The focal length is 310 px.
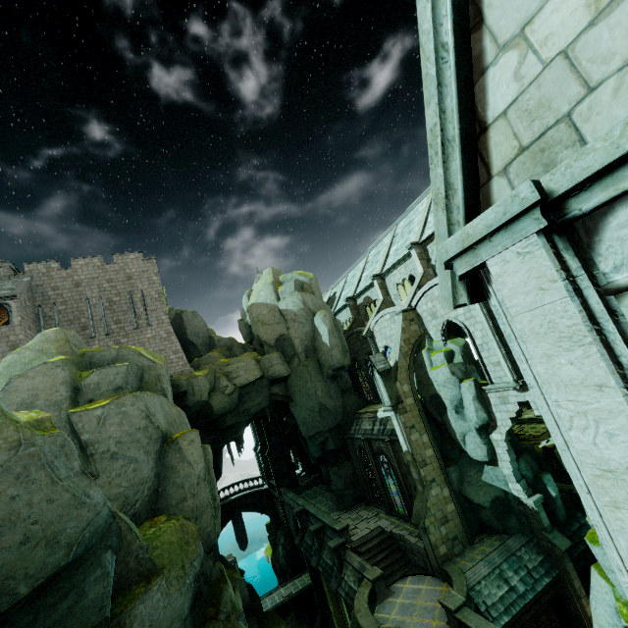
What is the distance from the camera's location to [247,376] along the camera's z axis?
88.2 ft

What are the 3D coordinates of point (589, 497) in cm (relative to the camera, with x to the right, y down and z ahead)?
(180, 120, 205)

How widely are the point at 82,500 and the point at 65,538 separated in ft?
2.53

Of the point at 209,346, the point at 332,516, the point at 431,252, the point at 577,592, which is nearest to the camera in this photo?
the point at 577,592

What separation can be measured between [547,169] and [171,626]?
14395 millimetres

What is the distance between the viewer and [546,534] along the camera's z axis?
56.3ft

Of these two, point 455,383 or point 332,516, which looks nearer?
point 455,383

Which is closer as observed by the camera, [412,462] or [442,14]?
[442,14]

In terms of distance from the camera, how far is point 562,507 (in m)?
18.3

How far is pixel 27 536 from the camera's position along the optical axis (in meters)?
7.00

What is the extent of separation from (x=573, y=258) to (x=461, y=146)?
1176 mm

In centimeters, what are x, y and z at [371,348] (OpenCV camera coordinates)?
(517, 314, 2827)

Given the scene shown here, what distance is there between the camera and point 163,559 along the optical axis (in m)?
10.6

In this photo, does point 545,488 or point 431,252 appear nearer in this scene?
point 545,488

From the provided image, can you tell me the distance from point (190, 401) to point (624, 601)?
70.3 feet

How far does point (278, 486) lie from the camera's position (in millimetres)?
38312

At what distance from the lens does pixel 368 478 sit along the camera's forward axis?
2684 cm

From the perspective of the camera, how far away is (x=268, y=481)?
43.4 metres

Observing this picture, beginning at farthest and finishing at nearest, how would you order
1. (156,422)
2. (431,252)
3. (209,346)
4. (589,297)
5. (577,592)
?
1. (209,346)
2. (431,252)
3. (577,592)
4. (156,422)
5. (589,297)

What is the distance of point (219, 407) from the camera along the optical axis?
79.8ft

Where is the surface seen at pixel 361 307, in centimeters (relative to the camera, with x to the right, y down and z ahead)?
(536, -72, 3534)

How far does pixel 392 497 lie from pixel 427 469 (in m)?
6.42

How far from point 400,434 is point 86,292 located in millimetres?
27488
